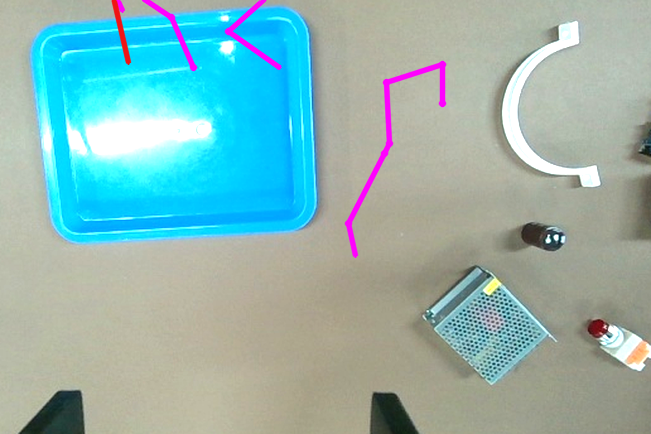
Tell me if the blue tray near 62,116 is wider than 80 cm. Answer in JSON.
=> {"result": false}
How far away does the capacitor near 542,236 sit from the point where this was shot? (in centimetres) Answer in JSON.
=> {"result_cm": 58.2}
